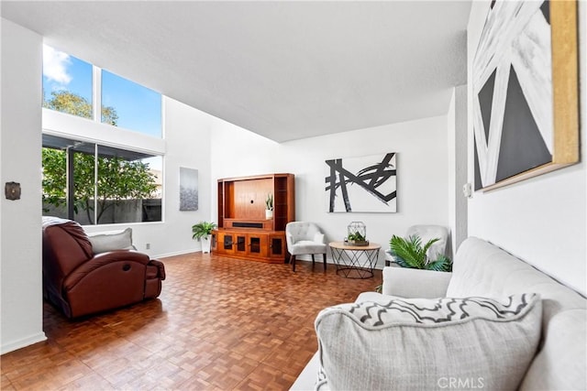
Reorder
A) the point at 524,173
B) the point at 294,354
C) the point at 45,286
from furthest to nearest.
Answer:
the point at 45,286 → the point at 294,354 → the point at 524,173

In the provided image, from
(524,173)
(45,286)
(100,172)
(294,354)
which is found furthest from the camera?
(100,172)

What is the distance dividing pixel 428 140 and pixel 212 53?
11.2ft

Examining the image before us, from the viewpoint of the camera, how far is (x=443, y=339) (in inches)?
19.9

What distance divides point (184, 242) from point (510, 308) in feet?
20.4

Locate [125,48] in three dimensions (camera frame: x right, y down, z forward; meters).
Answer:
(-1.49, -1.30, 2.20)

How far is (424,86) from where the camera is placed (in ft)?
9.63

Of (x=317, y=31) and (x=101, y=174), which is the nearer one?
(x=317, y=31)

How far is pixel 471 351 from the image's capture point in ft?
1.64

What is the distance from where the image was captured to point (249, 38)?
2066mm

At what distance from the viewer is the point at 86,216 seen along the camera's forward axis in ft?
14.7

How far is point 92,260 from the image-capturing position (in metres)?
2.42

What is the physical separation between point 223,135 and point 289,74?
13.7 feet

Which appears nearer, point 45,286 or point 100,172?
point 45,286

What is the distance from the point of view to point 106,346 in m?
1.95

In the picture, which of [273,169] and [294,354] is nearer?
[294,354]

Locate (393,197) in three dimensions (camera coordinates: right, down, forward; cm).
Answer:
(168, 3, 421)

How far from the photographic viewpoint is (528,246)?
0.86 metres

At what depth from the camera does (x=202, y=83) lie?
282cm

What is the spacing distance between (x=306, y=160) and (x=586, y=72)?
4.67 meters

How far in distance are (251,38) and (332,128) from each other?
106 inches

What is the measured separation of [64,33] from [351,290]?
385 centimetres

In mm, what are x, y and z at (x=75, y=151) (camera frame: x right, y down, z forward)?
(-3849, -778, 4398)
